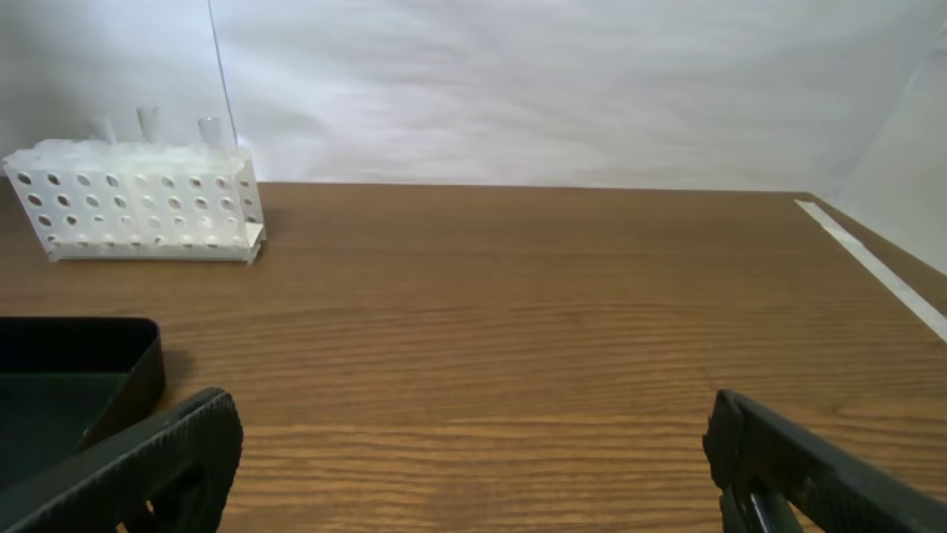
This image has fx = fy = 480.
Which one's nearer to the gripper jaws — the black tray seen at 80,363 or the white perforated rack seen at 126,200?
Answer:
The black tray.
